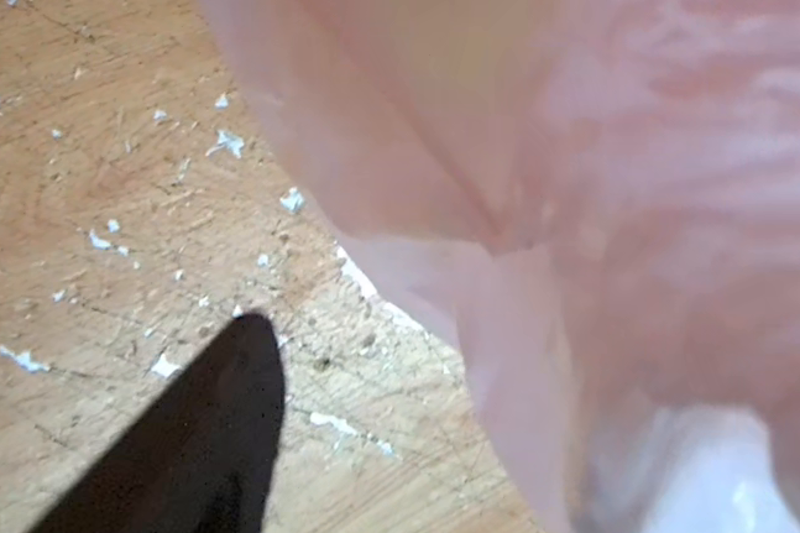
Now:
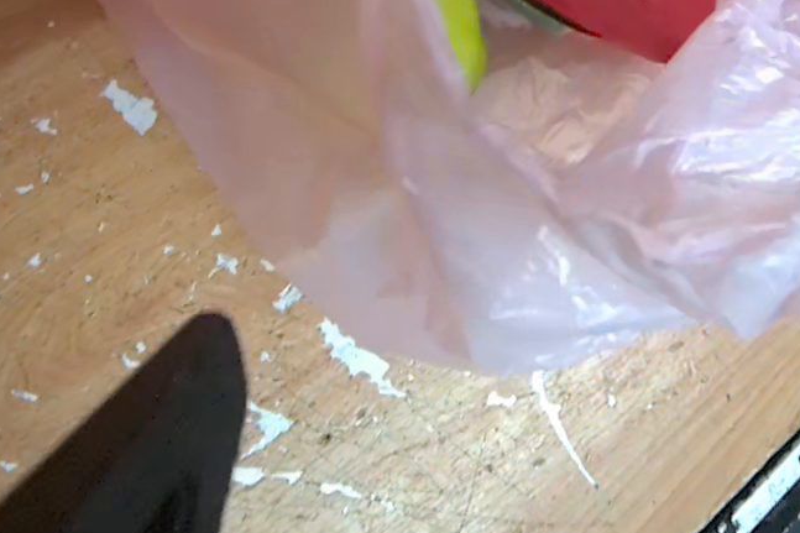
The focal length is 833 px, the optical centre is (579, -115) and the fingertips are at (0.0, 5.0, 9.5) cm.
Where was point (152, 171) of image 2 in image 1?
[149, 14]
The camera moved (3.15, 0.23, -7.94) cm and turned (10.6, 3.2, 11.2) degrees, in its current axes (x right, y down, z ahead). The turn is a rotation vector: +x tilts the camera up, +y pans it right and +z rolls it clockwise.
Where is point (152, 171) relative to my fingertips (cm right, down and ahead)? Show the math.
In image 1: (149, 14)
Lens distortion: small, but non-square pixels can throw off triangulation
Depth by eye ≈ 27.6 cm
Right of the camera ≈ -14.2 cm
Down from the camera ≈ 8.9 cm
Offset = (right, down, depth) − fingertips = (-14.2, 8.9, 27.6) − (0.0, 5.0, 9.5) = (-14.2, 3.9, 18.1) cm
If I closed now, would that point be between the fingertips? no
